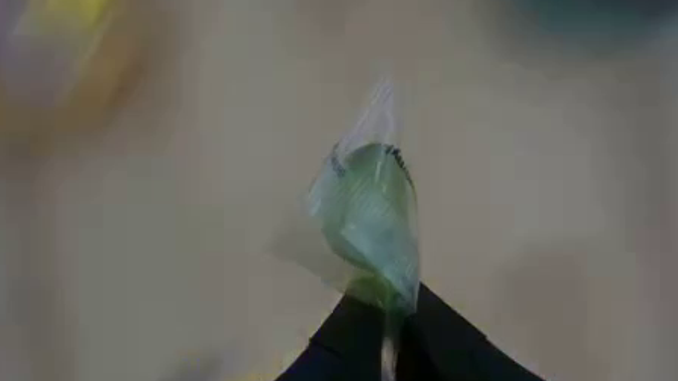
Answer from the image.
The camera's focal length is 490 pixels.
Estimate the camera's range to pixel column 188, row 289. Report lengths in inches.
Roughly 8 inches from the viewpoint.
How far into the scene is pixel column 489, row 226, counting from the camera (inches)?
About 8 inches from the camera.
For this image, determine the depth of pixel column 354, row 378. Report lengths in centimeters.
Somewhere near 6 centimeters.
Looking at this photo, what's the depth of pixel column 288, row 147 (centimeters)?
Roughly 20 centimeters from the viewpoint.
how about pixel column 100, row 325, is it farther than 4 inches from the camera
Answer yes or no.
yes
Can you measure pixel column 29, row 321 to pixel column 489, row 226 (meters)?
That's roughly 0.19 meters.
